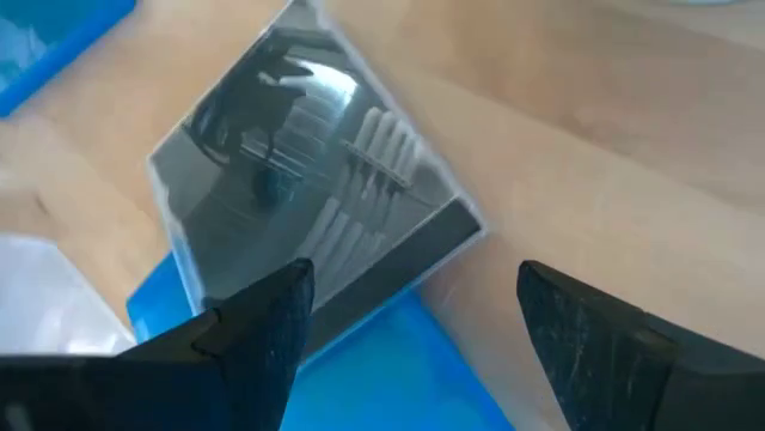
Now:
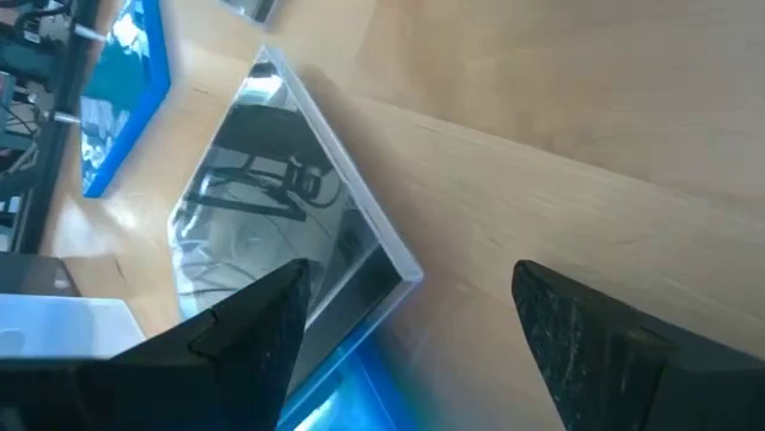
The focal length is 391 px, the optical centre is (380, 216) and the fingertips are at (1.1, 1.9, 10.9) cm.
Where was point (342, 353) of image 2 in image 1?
[386, 302]
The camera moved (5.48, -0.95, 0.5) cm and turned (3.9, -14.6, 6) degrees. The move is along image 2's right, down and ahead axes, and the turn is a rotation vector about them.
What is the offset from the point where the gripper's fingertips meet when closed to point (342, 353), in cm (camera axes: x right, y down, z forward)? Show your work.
Match in image 1: (386, 302)
Lens distortion: small
With the camera's turn undone = (386, 302) rotated by (-3.9, 14.6, -6) degrees = (500, 328)
Parallax in x = 500 - 342 = 158 px
Pixels from centre = 500 - 380 = 120 px
Depth = (focal length · move right - pixels from centre · move ahead) / parallax = (391 · 5.48 - 120 · 0.5) / 158 = (2142.68 - 60) / 158 = 2082.68 / 158 = 13.2 cm
Right of the camera = (x - centre x) · depth / focal length = (342 - 380) · 13.2 / 391 = -1.3 cm
Down from the camera = (y - centre y) · depth / focal length = (353 - 216) · 13.2 / 391 = 4.6 cm
From the fingertips = (right, down, depth) - fingertips = (-1.3, 4.6, 13.2) - (1.1, 1.9, 10.9) = (-2.4, 2.7, 2.3) cm
Is that point where the fingertips would close? no
